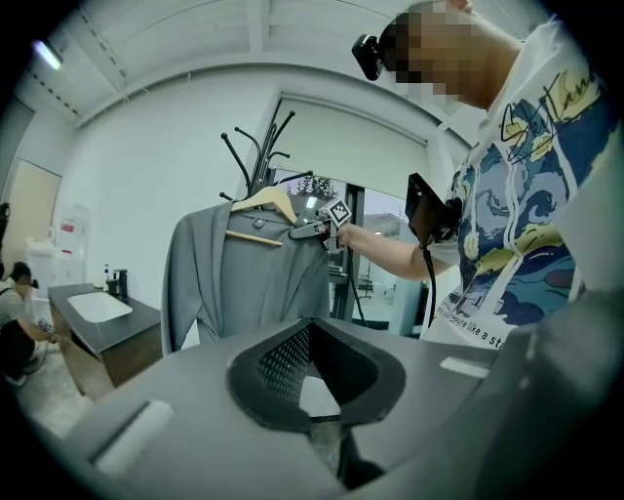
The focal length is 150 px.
(1) Looking at this photo, is pixel (386, 210) or pixel (214, 151) farther from where the picture was taken?
Solution: That would be pixel (386, 210).
(2) checking depth order, pixel (371, 146) or pixel (416, 303) nearer the camera?
Solution: Pixel (371, 146) is nearer.
(3) Determine the distance from pixel (371, 146) to pixel (416, 303). A rough figure will do.
Solution: Close to 150 cm.
